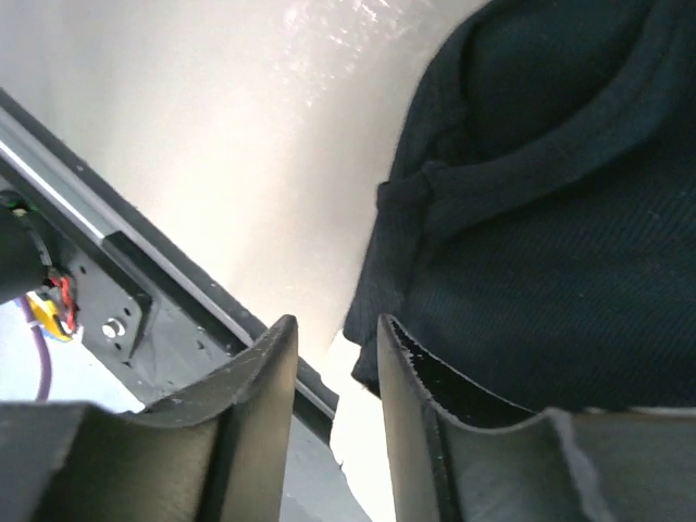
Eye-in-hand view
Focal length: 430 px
Q1. Camera distance of pixel x=159, y=65?
[A] 183 mm
[B] 304 mm
[C] 506 mm
A1. A

Q2. distance camera pixel x=657, y=249
[A] 118 mm
[B] 82 mm
A2. A

Q3. Which has the larger depth value, pixel x=360, y=438 or pixel x=38, y=320?
[A] pixel x=38, y=320
[B] pixel x=360, y=438
A3. A

Q4. Depth ordering question: pixel x=113, y=227 in front of pixel x=650, y=135 relative to the camera?
[A] Yes
[B] No
A4. B

